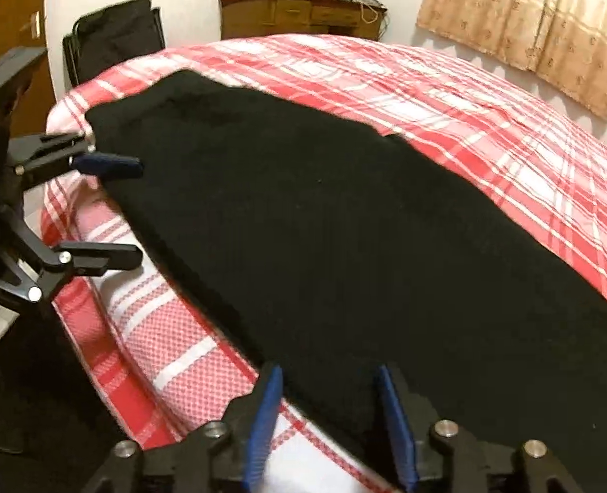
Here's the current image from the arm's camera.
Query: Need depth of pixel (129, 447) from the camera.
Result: Looks like 5.9cm.
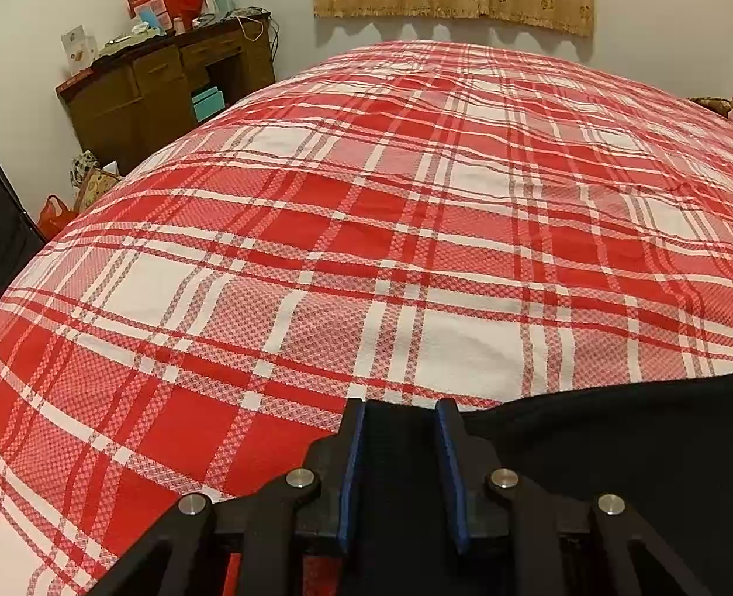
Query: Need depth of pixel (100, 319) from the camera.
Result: Looks like 14.2cm.
